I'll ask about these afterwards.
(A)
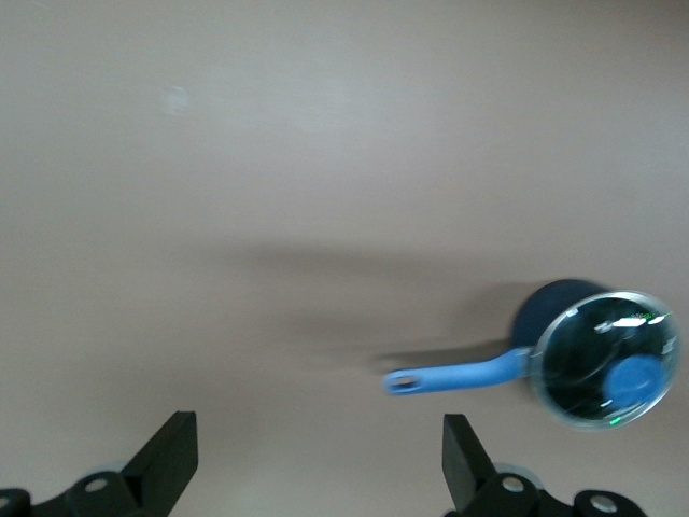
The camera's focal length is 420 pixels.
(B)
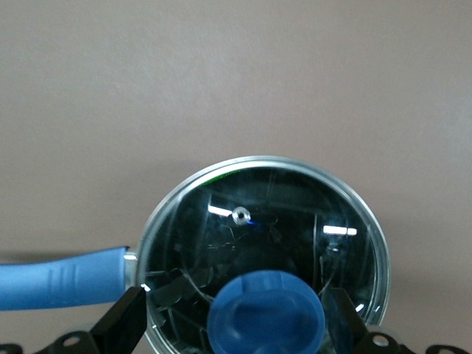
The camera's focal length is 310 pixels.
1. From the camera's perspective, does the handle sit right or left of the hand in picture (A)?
right
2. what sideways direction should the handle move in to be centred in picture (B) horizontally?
right
